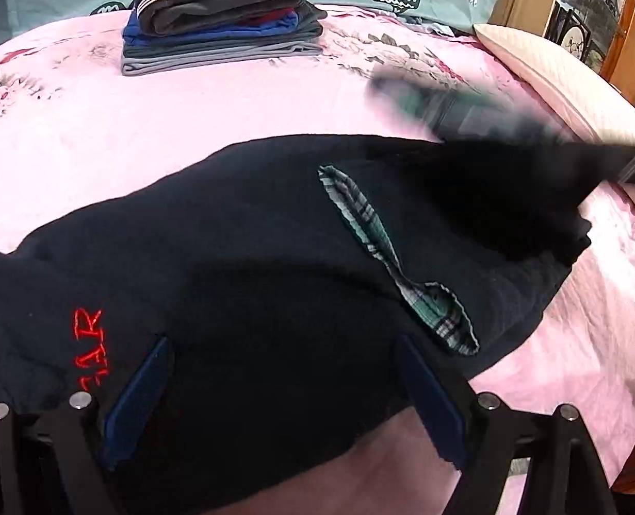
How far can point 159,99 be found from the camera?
0.243 metres

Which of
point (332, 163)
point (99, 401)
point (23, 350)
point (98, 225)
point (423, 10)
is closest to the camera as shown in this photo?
point (99, 401)

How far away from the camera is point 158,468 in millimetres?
87

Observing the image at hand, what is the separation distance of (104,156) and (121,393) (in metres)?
0.196

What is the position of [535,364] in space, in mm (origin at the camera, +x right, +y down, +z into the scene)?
(129, 62, 145)

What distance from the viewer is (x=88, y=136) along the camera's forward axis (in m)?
0.200

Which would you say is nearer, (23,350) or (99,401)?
(99,401)

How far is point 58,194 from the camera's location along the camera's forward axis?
163mm

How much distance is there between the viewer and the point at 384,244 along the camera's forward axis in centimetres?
14.3

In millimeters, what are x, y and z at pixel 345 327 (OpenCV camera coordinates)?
(12, 29, 128)

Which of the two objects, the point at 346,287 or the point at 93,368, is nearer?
the point at 93,368

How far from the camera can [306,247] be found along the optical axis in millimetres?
139

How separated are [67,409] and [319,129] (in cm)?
25.3

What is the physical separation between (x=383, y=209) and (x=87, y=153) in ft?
0.722

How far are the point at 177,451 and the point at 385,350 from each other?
0.091 meters

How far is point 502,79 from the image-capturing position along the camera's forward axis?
1.906 ft

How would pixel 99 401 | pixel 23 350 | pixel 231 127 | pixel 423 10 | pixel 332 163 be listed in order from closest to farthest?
pixel 99 401 → pixel 23 350 → pixel 332 163 → pixel 231 127 → pixel 423 10

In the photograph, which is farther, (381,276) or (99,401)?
(381,276)

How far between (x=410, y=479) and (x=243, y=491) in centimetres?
6.7

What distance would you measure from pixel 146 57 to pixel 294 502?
1.311 ft

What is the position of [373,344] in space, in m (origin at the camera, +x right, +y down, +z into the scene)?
(0.024, 0.036, 0.127)

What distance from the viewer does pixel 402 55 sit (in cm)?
42.9

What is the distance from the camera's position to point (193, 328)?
11.4 centimetres
